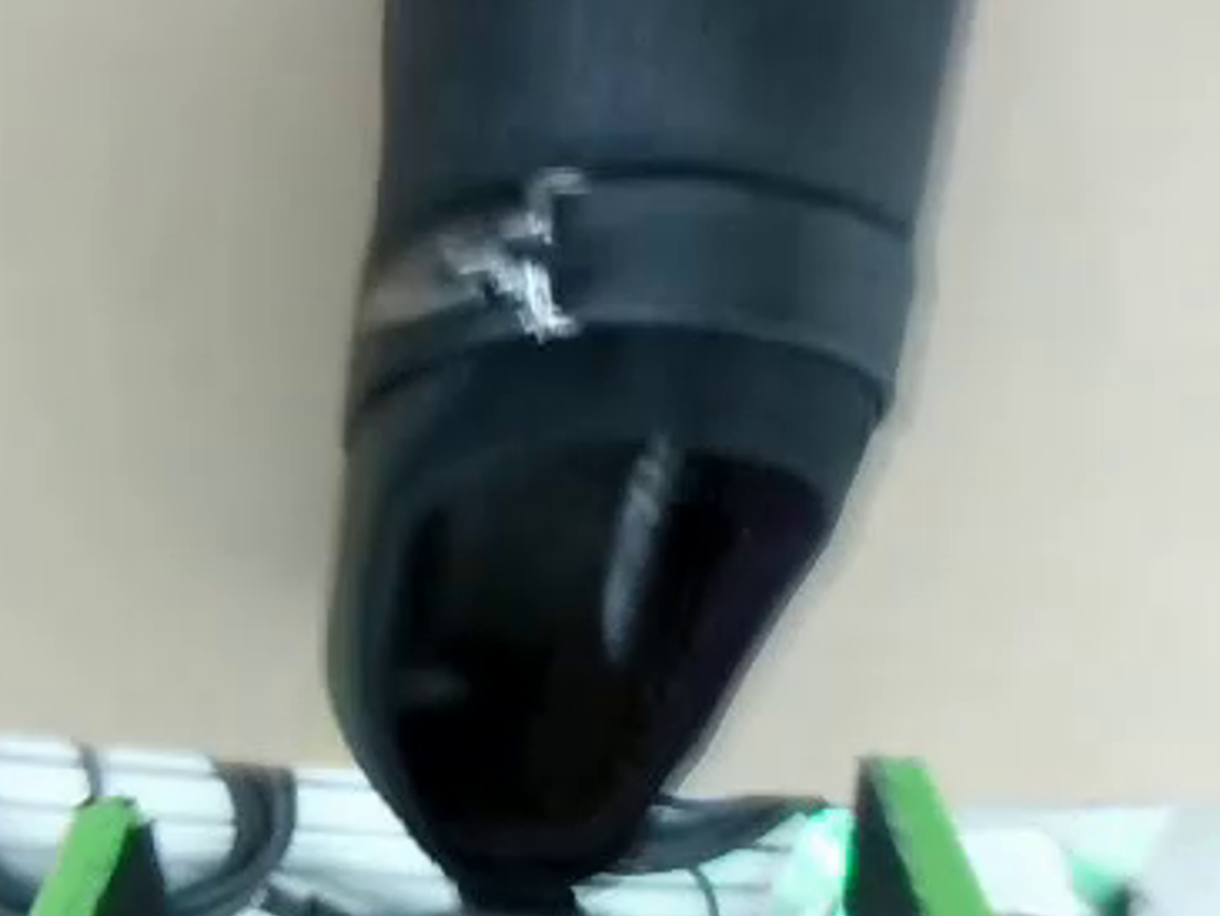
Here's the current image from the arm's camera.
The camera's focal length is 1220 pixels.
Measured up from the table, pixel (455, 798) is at 3.3 inches.
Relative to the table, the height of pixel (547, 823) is 3.5 inches.
